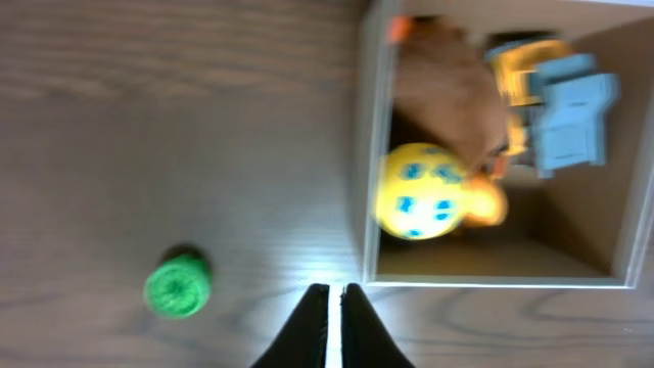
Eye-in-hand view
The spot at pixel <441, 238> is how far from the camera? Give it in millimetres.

311 millimetres

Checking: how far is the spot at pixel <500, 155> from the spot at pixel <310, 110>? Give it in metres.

0.167 metres

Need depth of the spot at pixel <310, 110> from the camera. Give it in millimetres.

291 millimetres

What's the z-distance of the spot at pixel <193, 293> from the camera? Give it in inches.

11.4 inches

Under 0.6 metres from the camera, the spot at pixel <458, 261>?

Yes

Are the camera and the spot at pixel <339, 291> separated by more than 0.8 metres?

No

